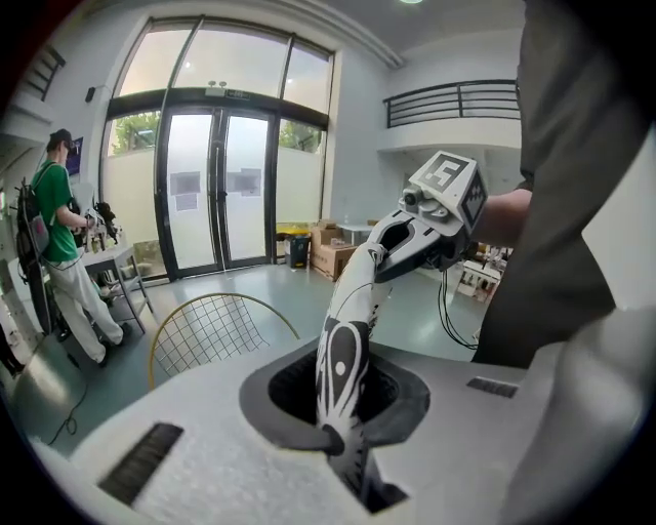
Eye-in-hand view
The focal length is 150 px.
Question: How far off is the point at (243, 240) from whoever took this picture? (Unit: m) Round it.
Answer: about 2.13 meters

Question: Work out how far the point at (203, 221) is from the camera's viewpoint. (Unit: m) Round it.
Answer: about 1.71 meters

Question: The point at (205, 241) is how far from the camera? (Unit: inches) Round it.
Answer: about 71 inches

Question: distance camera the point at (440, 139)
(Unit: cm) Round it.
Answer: about 164 centimeters

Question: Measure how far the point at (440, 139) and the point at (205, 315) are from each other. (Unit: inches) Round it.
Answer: about 147 inches

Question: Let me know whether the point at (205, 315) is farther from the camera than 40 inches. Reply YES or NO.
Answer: YES

